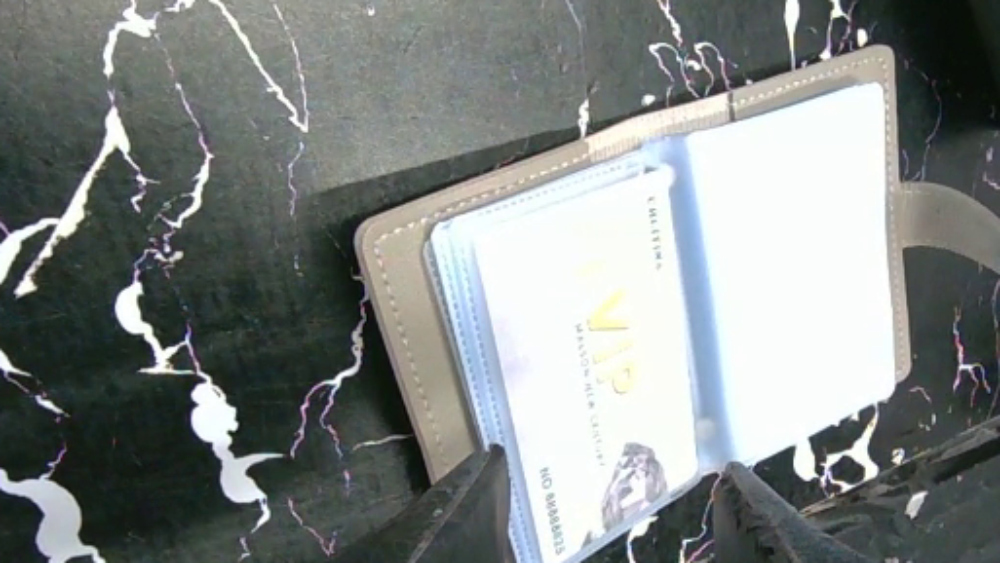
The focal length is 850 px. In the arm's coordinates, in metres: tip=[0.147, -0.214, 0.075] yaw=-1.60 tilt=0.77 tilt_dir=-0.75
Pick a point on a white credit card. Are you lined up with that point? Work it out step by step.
White credit card: pixel (579, 263)
Spot straight below the gripper: (494, 393)
Offset right in the picture ≈ 0.022 m
Offset up in the picture ≈ 0.026 m
Picture right, in the arm's axes = (cos(yaw), sin(yaw)) = (cos(-1.60), sin(-1.60)) = (-0.029, -1.000)
Picture up, in the arm's axes = (-sin(yaw), cos(yaw)) = (1.000, -0.029)
Move = offset right × picture right + offset up × picture up = 0.022 × (-0.029, -1.000) + 0.026 × (1.000, -0.029) = (0.025, -0.023) m
Goal = tip + move = (0.147, -0.214) + (0.025, -0.023) = (0.172, -0.237) m
Distance to move = √(0.025² + (-0.023)²) = 0.034 m
Lined up (within 0.02 m)? 0.034 ≥ 0.02, so no
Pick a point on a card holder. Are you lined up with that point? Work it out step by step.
Card holder: pixel (769, 158)
Spot straight below the gripper: (494, 393)
Offset right in the picture ≈ 0.078 m
Offset up in the picture ≈ 0.046 m
Picture right, in the arm's axes = (cos(yaw), sin(yaw)) = (cos(-1.60), sin(-1.60)) = (-0.029, -1.000)
Picture up, in the arm's axes = (-sin(yaw), cos(yaw)) = (1.000, -0.029)
Move = offset right × picture right + offset up × picture up = 0.078 × (-0.029, -1.000) + 0.046 × (1.000, -0.029) = (0.044, -0.079) m
Goal = tip + move = (0.147, -0.214) + (0.044, -0.079) = (0.191, -0.293) m
Distance to move = √(0.044² + (-0.079)²) = 0.090 m
Lined up (within 0.02 m)? 0.090 ≥ 0.02, so no
